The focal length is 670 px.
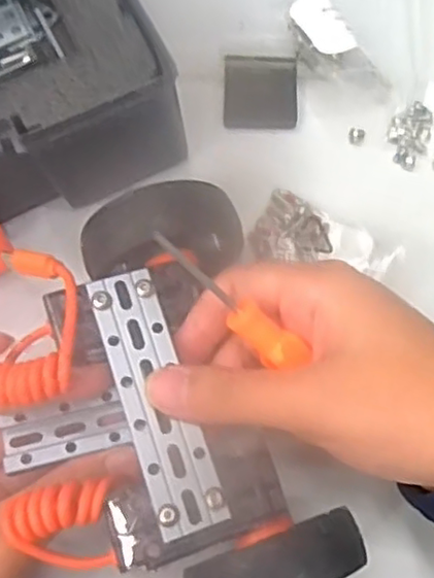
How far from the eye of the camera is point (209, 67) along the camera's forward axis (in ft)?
1.145

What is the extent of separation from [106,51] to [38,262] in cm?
8.8

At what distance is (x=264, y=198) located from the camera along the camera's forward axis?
0.328m

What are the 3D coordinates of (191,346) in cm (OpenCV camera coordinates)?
(-0.9, 2.1, 24.9)

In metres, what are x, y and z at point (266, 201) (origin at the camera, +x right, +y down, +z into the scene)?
(0.025, -0.043, 0.327)

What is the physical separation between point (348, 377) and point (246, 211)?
0.453 feet

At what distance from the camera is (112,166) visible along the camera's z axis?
315 millimetres

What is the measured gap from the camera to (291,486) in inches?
10.78

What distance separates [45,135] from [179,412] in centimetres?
12.1

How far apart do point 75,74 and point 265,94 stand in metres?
0.110

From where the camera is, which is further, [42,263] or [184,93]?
[184,93]

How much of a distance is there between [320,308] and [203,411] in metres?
0.052

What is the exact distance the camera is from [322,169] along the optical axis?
334 mm

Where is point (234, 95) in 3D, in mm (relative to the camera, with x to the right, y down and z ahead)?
(10, -99, 347)

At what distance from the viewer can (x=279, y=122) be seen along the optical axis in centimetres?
34.3

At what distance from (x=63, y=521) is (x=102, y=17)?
19.4 cm

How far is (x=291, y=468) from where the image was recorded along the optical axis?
0.916 feet

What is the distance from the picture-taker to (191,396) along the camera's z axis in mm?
226

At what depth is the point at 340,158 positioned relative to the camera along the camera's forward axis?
13.18 inches
